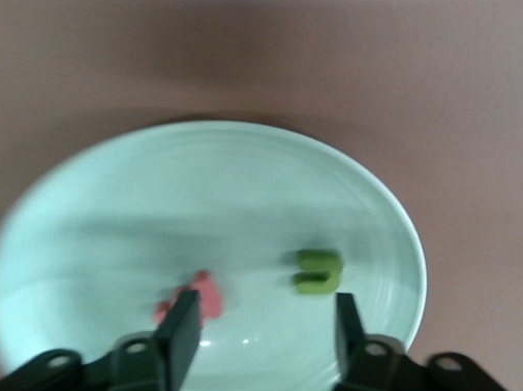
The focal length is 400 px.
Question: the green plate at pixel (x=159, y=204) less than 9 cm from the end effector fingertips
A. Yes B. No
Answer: A.

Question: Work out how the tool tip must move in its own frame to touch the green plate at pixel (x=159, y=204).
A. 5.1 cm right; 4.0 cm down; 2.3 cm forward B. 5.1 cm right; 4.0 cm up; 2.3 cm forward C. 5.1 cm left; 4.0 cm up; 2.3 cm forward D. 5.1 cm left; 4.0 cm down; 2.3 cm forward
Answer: C.

